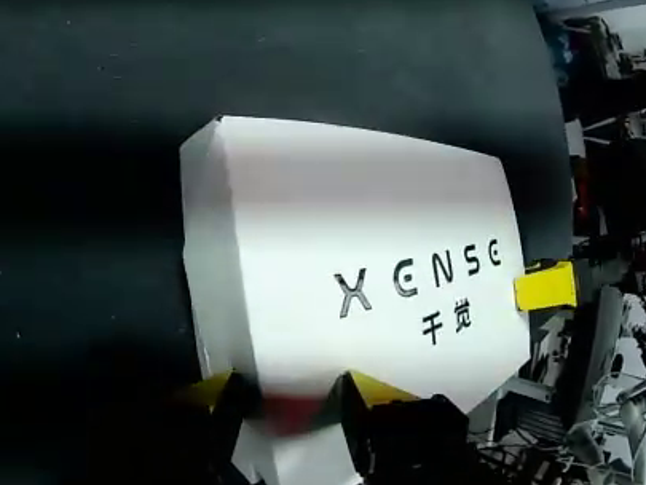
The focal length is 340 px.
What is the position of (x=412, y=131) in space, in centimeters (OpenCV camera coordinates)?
(6.0, -7.3, 21.0)

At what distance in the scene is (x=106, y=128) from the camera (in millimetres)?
109

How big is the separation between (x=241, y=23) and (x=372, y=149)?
95mm

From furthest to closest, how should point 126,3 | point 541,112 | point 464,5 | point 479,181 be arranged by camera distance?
point 541,112
point 464,5
point 479,181
point 126,3

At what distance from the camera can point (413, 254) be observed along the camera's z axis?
13.7 centimetres

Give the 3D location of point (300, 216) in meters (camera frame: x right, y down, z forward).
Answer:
(-0.007, -0.009, 0.110)

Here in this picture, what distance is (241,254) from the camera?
0.10 m

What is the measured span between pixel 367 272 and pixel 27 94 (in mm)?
156

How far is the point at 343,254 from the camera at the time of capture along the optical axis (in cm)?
11.8

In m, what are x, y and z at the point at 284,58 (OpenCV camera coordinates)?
(-0.018, -0.096, 0.155)

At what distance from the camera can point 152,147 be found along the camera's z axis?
12.1 cm

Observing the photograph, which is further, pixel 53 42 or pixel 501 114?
pixel 501 114

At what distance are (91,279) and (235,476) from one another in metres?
0.13

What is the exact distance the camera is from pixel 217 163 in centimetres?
10.2

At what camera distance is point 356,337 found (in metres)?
0.12

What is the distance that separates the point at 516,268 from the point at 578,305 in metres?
0.05

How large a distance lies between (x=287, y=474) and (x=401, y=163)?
0.13m

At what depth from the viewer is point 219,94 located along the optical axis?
137 mm

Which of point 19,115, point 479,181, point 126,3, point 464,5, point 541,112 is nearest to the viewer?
point 19,115

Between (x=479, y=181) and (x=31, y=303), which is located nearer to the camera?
(x=31, y=303)

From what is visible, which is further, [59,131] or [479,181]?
[479,181]

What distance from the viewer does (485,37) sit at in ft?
0.96

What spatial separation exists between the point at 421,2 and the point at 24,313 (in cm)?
33.9
